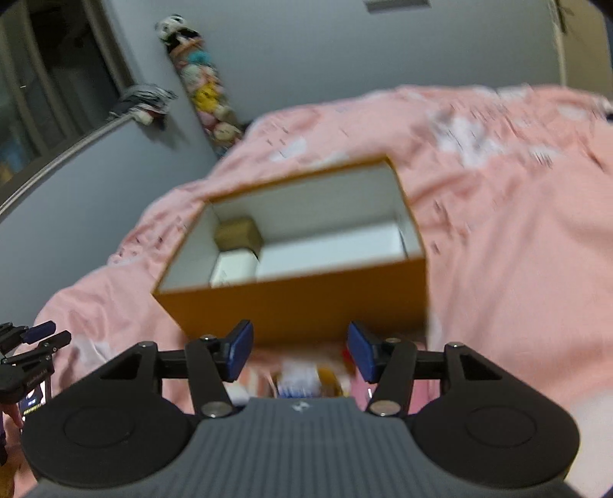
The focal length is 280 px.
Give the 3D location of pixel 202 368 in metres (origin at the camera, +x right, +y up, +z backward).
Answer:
(-0.029, -0.032, -0.077)

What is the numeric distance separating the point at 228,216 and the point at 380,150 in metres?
0.30

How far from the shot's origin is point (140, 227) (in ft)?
2.15

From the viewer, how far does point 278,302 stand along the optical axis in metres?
0.28

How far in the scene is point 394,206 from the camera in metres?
0.41

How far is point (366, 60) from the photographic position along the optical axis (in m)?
1.51

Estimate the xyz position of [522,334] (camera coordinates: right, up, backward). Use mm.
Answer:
(155, -52, -152)

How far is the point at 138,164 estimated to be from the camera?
1.43 metres

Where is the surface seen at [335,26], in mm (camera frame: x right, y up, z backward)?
(219, 1506, -1396)

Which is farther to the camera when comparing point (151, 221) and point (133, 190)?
point (133, 190)

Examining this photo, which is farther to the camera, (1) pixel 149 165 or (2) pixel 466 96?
(1) pixel 149 165

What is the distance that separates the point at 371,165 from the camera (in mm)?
382

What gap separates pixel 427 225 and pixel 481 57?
5.844 ft

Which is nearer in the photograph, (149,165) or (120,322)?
(120,322)

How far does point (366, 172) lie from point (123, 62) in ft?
6.54

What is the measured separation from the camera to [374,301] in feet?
0.86

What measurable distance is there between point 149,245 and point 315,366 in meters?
0.50

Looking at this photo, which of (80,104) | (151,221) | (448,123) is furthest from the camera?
(80,104)

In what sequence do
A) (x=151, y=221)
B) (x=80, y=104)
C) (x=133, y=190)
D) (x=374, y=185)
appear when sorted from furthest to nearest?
(x=80, y=104), (x=133, y=190), (x=151, y=221), (x=374, y=185)

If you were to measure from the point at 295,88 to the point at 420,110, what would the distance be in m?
1.56

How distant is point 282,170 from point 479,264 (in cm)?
47.5

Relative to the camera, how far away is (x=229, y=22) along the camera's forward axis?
1.45 meters

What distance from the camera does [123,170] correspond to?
1.33 meters
